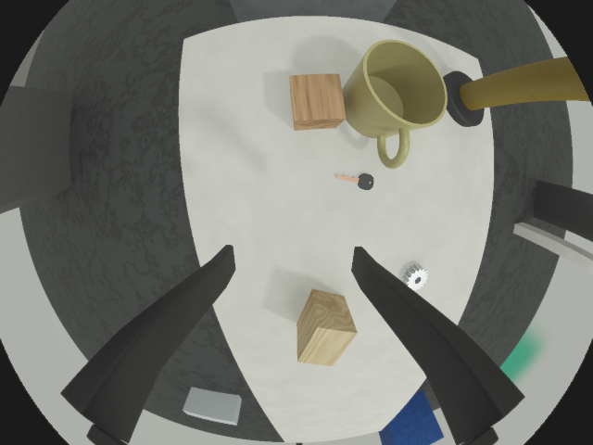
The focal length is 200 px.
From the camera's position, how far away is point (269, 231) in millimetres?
242

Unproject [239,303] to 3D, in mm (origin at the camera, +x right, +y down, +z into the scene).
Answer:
(-86, 122, 273)

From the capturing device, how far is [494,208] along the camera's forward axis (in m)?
0.862

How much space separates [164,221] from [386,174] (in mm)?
1023

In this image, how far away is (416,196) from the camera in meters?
0.231

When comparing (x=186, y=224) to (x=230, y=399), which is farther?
(x=230, y=399)

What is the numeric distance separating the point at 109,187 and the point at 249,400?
2.174 meters

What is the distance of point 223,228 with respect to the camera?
0.241 m

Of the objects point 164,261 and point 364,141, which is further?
point 164,261

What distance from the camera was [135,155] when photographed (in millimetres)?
767

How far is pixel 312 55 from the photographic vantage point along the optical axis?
0.182m

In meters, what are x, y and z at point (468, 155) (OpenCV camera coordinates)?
(0.268, -0.105, 0.213)

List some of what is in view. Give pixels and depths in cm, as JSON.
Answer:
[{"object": "mug", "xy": [398, 91], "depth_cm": 18.6}, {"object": "gear", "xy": [412, 274], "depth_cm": 24.5}, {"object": "block", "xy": [324, 328], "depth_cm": 19.3}, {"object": "key", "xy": [360, 181], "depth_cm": 22.3}, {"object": "cube", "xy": [316, 101], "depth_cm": 15.8}]

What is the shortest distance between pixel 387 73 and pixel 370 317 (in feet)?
1.150

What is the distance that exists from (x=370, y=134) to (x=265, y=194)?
140mm

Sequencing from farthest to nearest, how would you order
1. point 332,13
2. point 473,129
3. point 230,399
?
point 230,399, point 332,13, point 473,129

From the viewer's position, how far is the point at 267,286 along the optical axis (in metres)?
0.264

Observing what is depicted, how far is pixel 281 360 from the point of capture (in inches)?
12.29
